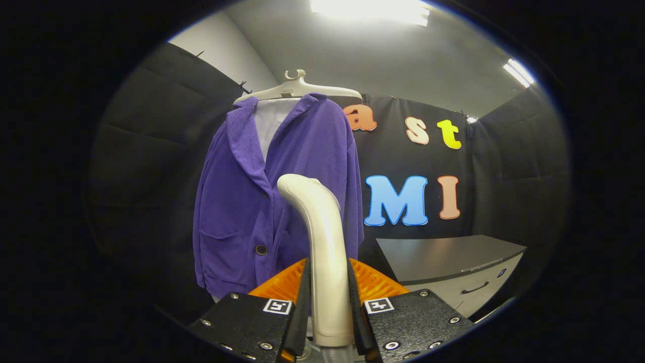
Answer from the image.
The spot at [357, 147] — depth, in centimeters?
91 cm
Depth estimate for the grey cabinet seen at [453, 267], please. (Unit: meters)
0.25 m
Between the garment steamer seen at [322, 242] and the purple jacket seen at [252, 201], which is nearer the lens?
the garment steamer
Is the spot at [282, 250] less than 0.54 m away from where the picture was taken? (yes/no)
yes
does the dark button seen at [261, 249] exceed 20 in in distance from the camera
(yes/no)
no
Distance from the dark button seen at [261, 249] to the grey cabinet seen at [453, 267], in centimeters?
41 cm
